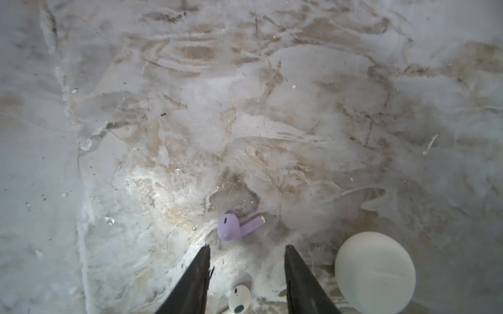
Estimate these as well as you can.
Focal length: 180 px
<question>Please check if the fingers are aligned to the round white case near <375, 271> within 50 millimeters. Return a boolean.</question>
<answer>false</answer>
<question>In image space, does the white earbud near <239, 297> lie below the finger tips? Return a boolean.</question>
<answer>true</answer>
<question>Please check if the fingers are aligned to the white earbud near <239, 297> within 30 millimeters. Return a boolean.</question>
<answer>false</answer>
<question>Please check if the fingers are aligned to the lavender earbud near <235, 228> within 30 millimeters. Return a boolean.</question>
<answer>true</answer>
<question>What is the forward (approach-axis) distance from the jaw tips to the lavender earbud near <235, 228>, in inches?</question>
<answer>~1.0 inches</answer>
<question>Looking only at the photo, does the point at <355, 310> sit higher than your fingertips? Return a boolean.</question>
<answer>false</answer>
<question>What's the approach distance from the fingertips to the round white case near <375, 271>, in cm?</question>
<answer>~0.6 centimeters</answer>
